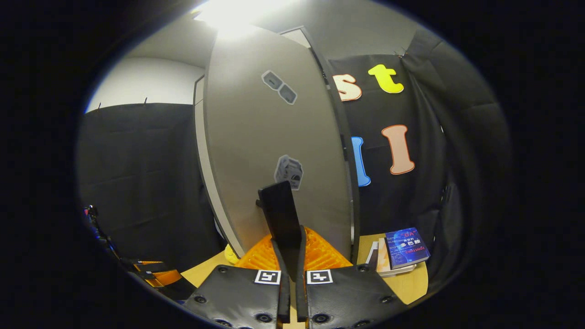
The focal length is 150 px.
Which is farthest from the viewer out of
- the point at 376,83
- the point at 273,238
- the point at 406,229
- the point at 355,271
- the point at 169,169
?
the point at 169,169

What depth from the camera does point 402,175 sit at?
0.702 metres

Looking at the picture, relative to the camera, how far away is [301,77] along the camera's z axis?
0.207 meters

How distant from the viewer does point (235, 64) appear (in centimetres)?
12.0

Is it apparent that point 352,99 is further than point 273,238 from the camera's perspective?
Yes

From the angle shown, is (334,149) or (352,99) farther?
(352,99)

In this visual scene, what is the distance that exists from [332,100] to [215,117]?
0.809 ft

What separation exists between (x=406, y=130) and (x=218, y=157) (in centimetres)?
95.7

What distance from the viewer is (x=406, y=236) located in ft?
1.481

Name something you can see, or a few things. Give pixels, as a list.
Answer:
- blue-covered book (406, 246)

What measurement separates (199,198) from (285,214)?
4.500ft

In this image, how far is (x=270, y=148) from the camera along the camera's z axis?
0.154 m

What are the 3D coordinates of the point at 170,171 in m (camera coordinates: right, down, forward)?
(-1.132, 0.040, 1.001)

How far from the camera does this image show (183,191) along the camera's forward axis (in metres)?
1.122

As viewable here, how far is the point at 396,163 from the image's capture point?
71.1 cm

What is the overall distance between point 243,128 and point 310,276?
147 millimetres

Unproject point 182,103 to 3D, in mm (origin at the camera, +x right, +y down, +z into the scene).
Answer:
(-1575, -1045, 1446)

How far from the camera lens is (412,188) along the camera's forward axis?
68.1cm
